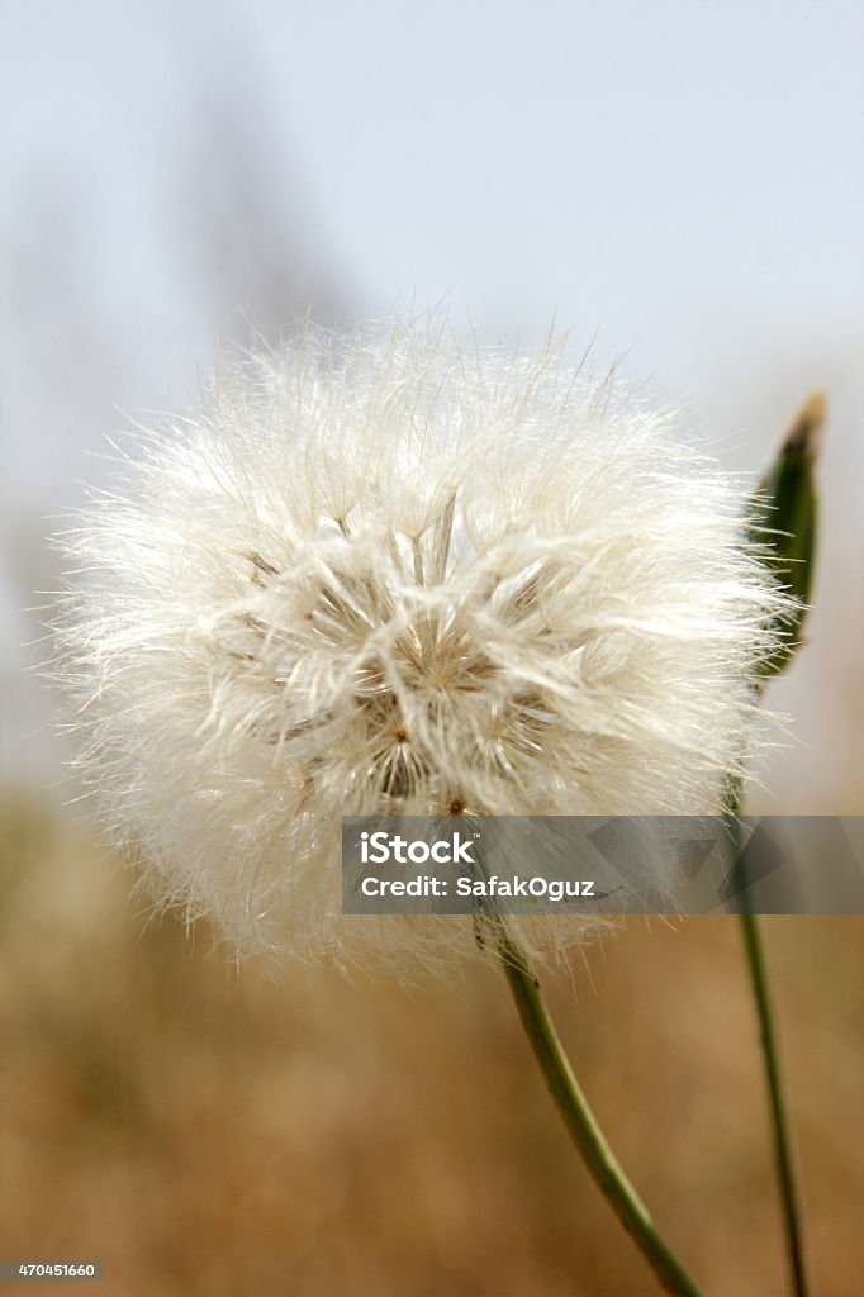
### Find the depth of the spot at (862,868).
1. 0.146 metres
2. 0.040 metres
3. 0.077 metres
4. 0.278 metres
1

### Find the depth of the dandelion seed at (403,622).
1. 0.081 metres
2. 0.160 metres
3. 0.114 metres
3

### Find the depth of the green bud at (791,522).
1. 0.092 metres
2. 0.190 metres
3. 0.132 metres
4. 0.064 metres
3

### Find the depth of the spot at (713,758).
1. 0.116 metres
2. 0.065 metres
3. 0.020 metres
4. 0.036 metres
1

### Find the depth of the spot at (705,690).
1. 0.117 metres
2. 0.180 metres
1

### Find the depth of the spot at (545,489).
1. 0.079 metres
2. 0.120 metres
2

